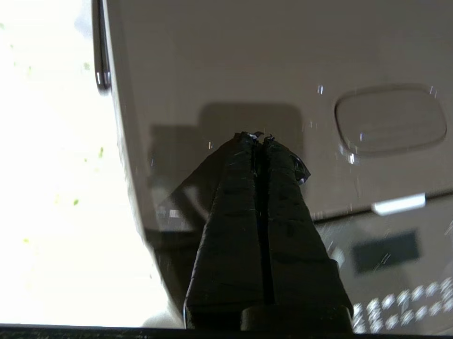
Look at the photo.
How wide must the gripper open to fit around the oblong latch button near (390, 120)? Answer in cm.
3.7
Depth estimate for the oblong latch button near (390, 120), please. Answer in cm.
16.3
